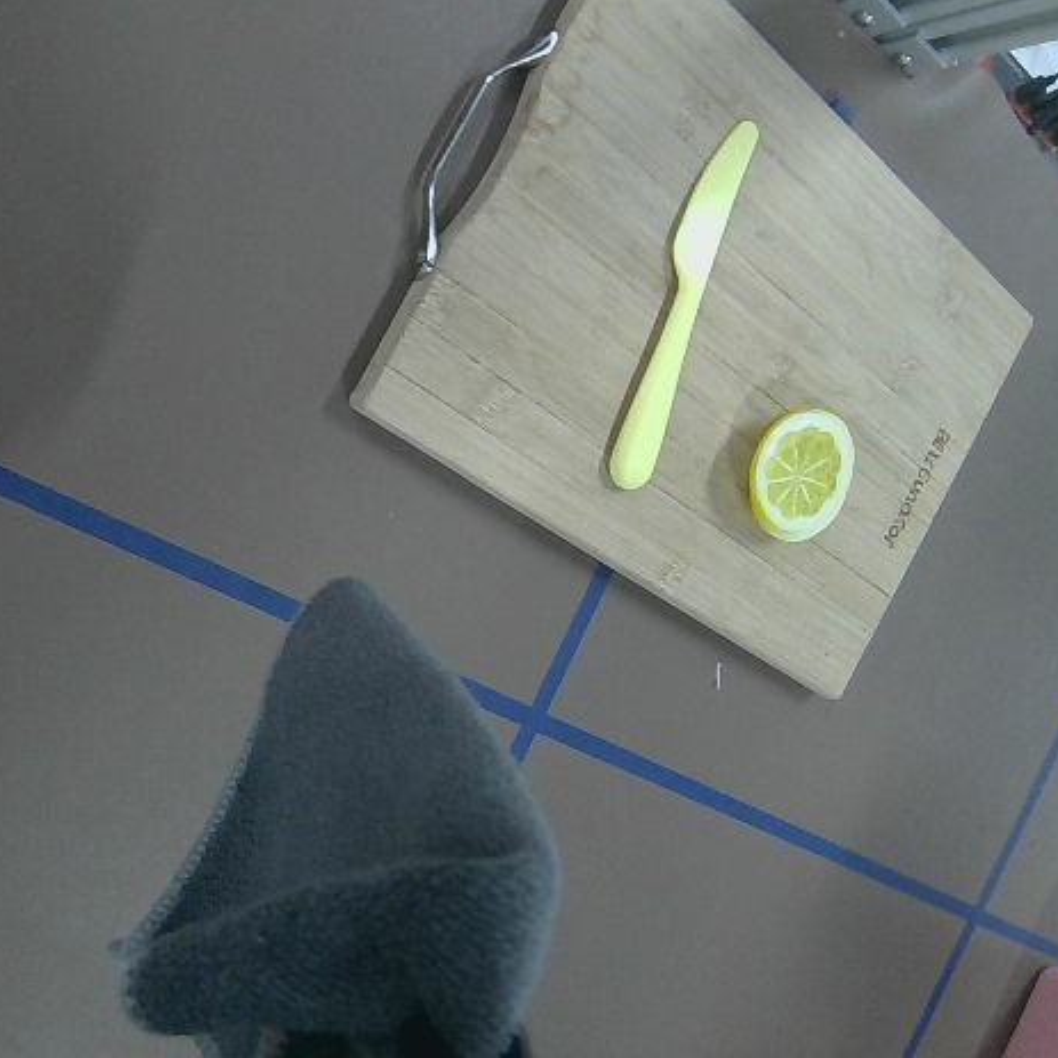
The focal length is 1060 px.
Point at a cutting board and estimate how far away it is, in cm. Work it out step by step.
Position in the image: (846, 305)
Edges: (583, 550), (844, 123)
Span in the image = √((844 - 583)² + (550 - 123)²) = 500 px
Actual span ≈ 24.0 cm
Distance from the camera = focal length · actual span / span in the image = 1060 · 24.0 / 500 = 50.9 cm
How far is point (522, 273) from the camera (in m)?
0.45
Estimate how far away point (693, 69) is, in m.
0.47
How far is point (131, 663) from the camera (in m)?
0.42
